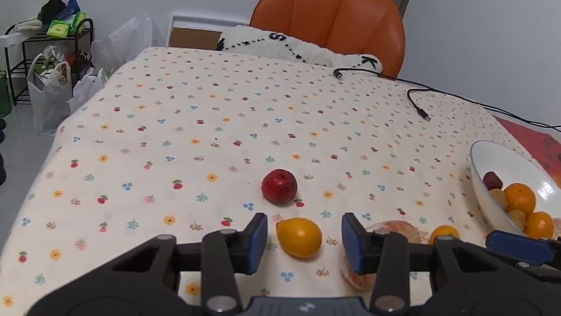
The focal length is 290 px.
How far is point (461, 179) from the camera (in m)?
0.305
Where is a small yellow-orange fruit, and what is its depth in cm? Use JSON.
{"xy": [299, 236], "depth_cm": 16.7}
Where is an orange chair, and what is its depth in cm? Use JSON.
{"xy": [328, 21], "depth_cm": 86.9}
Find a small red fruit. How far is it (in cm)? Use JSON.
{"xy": [279, 185], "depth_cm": 19.9}
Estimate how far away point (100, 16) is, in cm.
123.5
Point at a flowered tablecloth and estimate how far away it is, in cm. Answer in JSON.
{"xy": [192, 133], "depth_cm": 24.6}
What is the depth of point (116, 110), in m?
0.239
